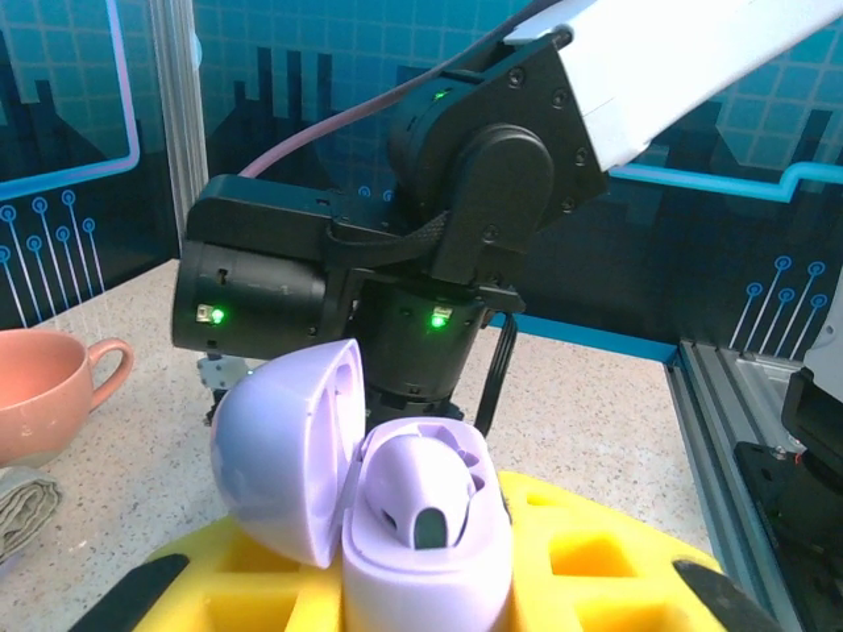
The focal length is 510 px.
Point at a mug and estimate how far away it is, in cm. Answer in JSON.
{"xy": [48, 394], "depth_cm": 35.8}
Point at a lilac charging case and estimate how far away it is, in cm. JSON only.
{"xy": [408, 497], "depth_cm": 5.8}
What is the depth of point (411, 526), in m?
0.056
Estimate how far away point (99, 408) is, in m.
0.461
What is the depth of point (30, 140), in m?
0.542
